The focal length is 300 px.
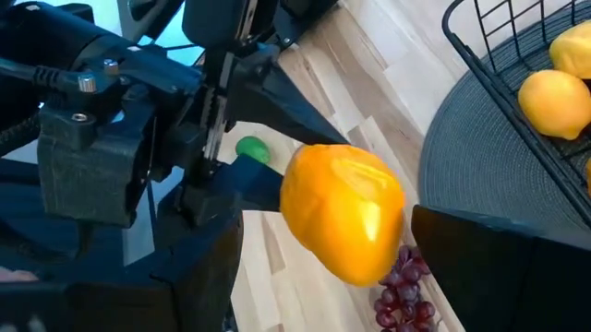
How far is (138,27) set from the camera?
81.6cm

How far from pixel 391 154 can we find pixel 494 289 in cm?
34.2

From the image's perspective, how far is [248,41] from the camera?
16.0 cm

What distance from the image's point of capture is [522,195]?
0.306 metres

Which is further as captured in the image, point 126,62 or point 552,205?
point 552,205

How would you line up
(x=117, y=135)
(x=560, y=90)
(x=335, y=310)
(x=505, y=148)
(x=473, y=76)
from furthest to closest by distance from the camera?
(x=335, y=310)
(x=473, y=76)
(x=505, y=148)
(x=560, y=90)
(x=117, y=135)

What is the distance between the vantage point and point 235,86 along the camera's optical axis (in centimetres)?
16.3

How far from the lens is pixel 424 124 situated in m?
0.381

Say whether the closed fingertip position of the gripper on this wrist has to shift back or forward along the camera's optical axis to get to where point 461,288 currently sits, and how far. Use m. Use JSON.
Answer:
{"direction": "back", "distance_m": 0.030}

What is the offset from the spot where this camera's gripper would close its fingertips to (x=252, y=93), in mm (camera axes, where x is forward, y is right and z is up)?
(59, -38, 60)

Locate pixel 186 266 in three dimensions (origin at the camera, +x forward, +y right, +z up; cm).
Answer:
(6.6, -2.6, -2.2)

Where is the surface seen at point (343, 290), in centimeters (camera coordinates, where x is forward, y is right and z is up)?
(39.9, 5.6, -16.5)

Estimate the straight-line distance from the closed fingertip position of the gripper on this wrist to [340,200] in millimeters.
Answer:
11

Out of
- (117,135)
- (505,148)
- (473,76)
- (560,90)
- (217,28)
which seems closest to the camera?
(117,135)

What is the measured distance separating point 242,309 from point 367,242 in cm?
45.0

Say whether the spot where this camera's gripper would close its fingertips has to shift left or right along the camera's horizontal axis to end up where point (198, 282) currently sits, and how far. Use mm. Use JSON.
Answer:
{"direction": "left", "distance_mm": 35}

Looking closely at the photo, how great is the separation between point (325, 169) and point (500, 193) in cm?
27.9

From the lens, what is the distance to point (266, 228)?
1.632 feet

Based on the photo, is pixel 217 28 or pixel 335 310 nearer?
pixel 217 28

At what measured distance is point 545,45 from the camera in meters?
0.320

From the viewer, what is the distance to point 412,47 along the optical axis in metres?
0.411

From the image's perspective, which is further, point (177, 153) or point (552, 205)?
point (552, 205)

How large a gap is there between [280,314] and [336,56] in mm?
412

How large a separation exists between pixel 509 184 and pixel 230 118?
300 millimetres

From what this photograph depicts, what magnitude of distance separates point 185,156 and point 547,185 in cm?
33.8

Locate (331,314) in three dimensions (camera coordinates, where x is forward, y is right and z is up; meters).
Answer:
(0.402, 0.039, -0.199)

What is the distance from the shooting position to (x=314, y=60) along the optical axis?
508 mm
